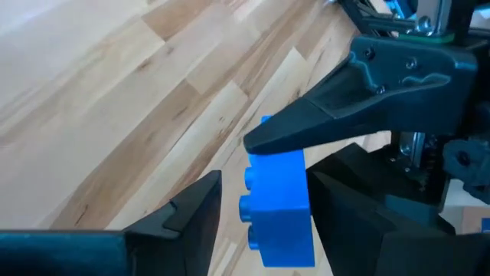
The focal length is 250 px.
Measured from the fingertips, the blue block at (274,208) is 1.9 cm away.
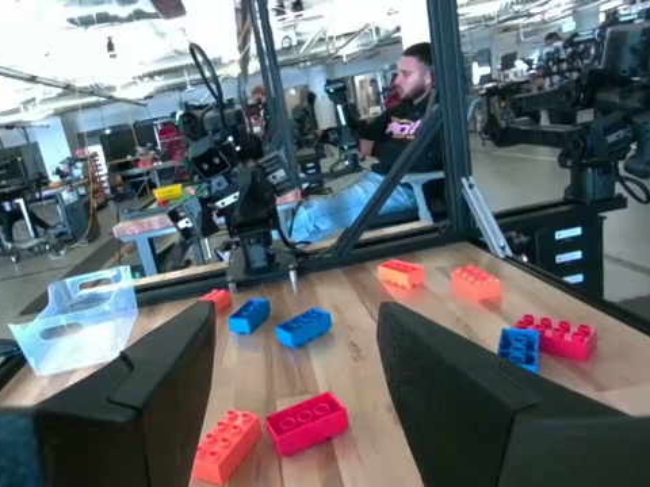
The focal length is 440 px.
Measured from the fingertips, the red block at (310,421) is 28.4 cm away.
